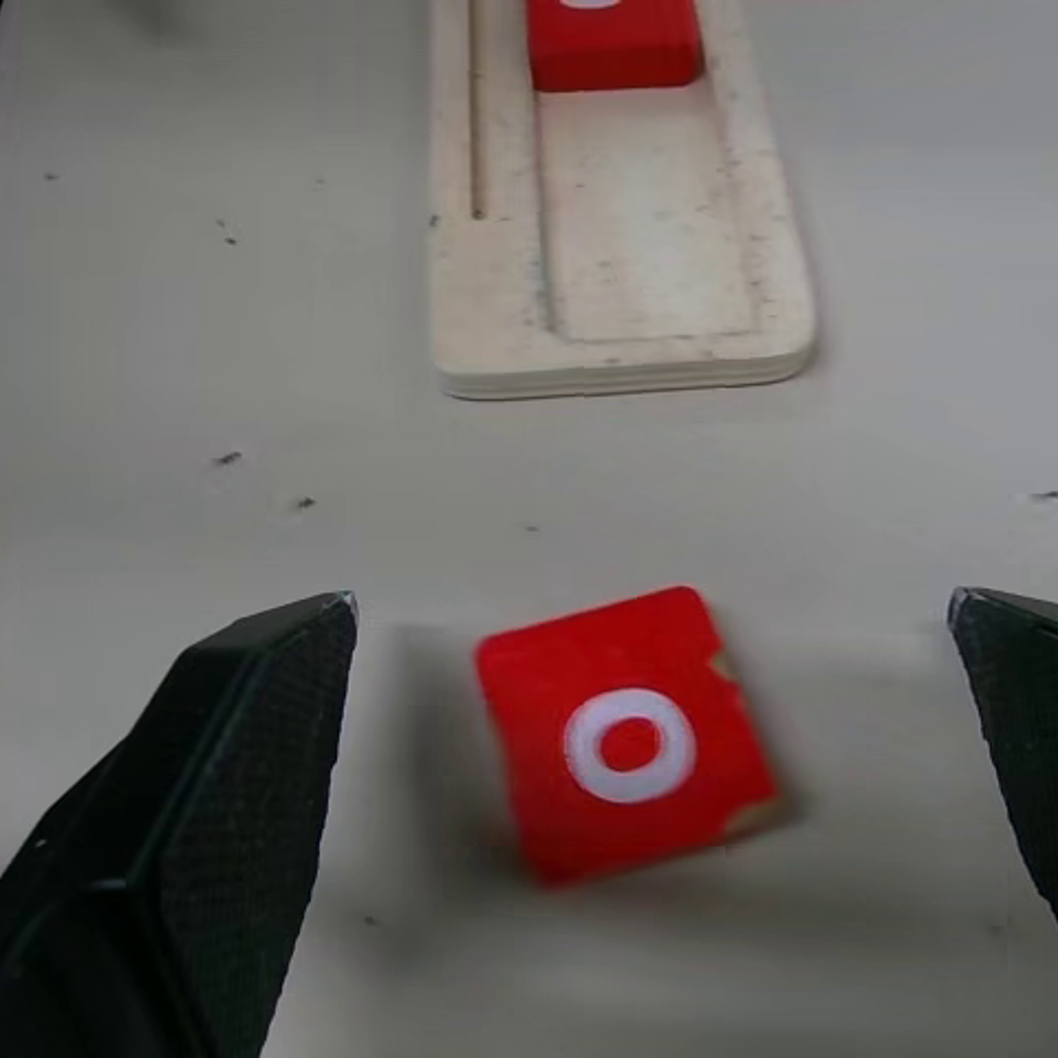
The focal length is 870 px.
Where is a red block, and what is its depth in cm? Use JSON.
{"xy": [591, 45], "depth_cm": 14.9}
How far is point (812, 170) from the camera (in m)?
0.143
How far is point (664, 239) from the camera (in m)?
0.137
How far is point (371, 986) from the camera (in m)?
0.090
